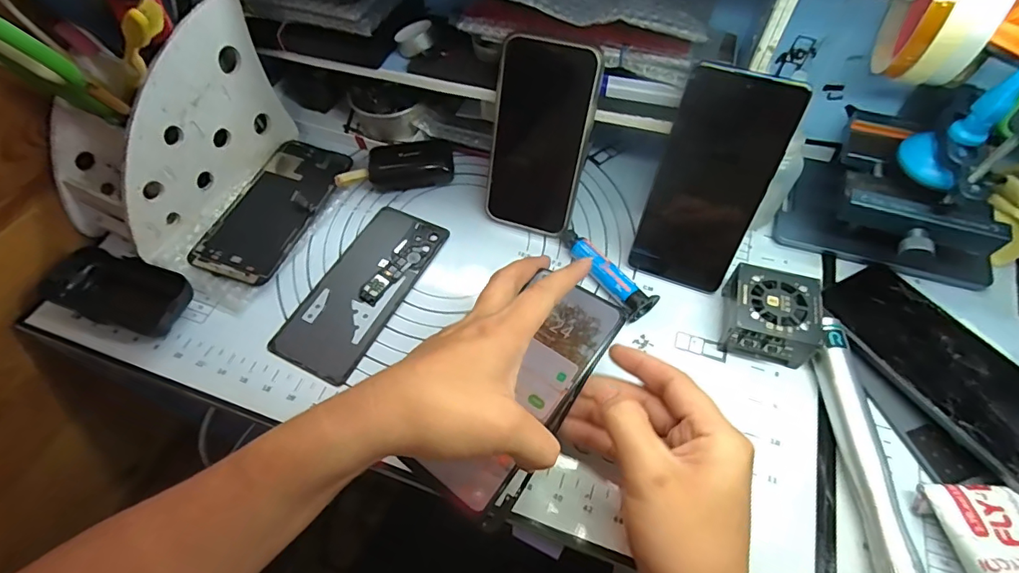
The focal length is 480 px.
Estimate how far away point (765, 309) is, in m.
0.331
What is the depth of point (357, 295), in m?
0.393
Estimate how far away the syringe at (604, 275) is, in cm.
38.7
